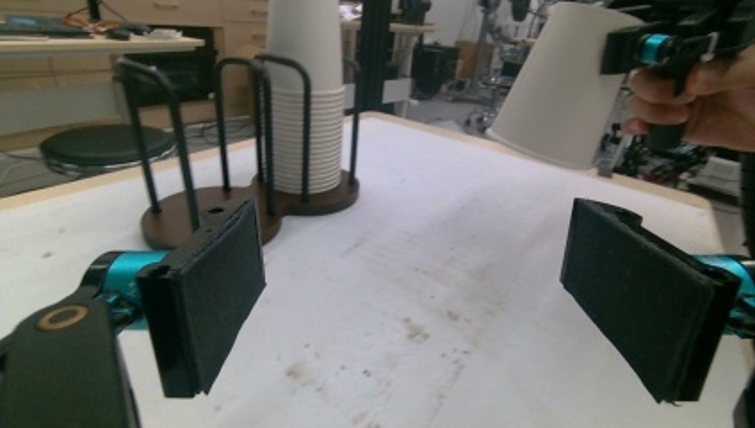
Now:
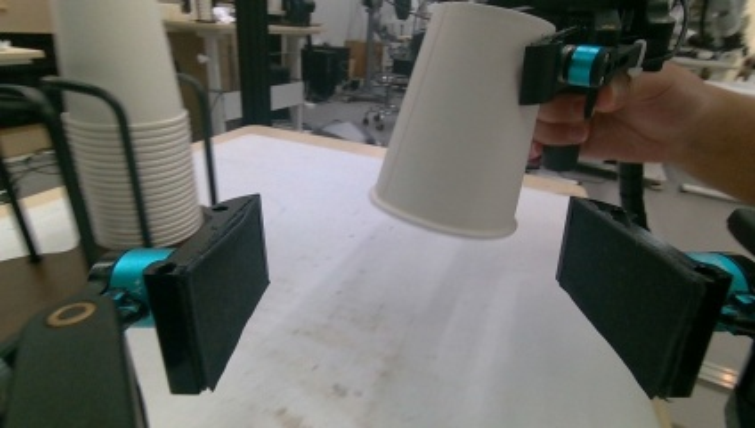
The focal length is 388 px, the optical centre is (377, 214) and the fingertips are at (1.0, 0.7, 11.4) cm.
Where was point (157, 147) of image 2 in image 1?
[324, 111]
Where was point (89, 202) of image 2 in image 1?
[272, 151]
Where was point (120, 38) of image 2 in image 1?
[311, 23]
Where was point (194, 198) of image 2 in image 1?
[339, 159]
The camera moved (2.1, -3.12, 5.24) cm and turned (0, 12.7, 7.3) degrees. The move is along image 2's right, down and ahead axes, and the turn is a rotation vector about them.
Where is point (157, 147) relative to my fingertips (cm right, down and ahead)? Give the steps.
Same point in image 1: (324, 111)
Lens distortion: small
Without the rotation = (324, 111) rotated by (0, -12.7, -7.3) degrees = (218, 118)
Parallax in x = 218 - 157 = 61 px
Pixels from centre = 218 - 377 = -159 px
Depth = (focal length · move right - pixels from centre · move ahead) / parallax = (388 · 2.1 - (-159) · 5.24) / 61 = (814.8 - (-833.16)) / 61 = 1647.96 / 61 = 27.0 cm
Right of the camera ≈ -15.5 cm
Down from the camera ≈ -4.7 cm
Offset = (right, down, depth) - fingertips = (-15.5, -4.7, 27.0) - (1.0, 0.7, 11.4) = (-16.5, -5.4, 15.6) cm
Between the fingers? no
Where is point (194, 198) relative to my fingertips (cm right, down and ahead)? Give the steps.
Same point in image 1: (339, 159)
Lens distortion: small
Without the rotation = (339, 159) rotated by (0, -12.7, -7.3) degrees = (242, 167)
Parallax in x = 242 - 194 = 48 px
Pixels from centre = 242 - 377 = -135 px
Depth = (focal length · move right - pixels from centre · move ahead) / parallax = (388 · 2.1 - (-135) · 5.24) / 48 = (814.8 - (-707.4)) / 48 = 1522.2 / 48 = 31.7 cm
Right of the camera = (x - centre x) · depth / focal length = (194 - 377) · 31.7 / 388 = -15.0 cm
Down from the camera = (y - centre y) · depth / focal length = (198 - 214) · 31.7 / 388 = -1.3 cm
Offset = (right, down, depth) - fingertips = (-15.0, -1.3, 31.7) - (1.0, 0.7, 11.4) = (-16.0, -2.0, 20.3) cm
Between the fingers? no
